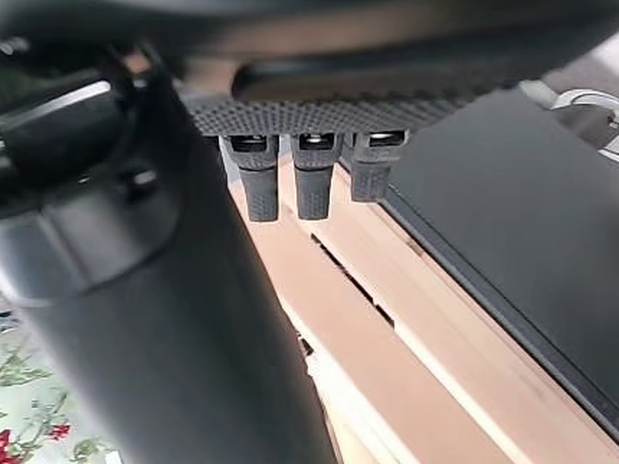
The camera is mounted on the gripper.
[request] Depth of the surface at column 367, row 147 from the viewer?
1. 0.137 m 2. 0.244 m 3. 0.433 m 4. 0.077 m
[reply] 1
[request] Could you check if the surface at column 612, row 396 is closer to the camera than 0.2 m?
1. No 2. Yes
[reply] 1
